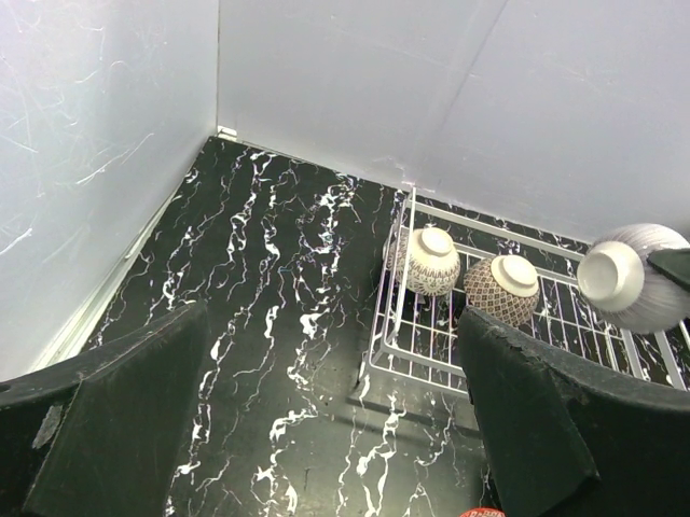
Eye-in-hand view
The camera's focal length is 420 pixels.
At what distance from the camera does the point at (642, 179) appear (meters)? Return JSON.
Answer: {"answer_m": 0.752}
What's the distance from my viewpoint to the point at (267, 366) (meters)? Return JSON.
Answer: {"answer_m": 0.534}
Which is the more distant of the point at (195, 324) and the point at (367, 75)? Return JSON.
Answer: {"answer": "point at (367, 75)"}
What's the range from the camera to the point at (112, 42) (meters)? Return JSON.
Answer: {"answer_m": 0.440}
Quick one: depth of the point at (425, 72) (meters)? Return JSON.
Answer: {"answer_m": 0.682}
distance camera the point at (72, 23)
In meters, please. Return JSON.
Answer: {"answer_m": 0.379}
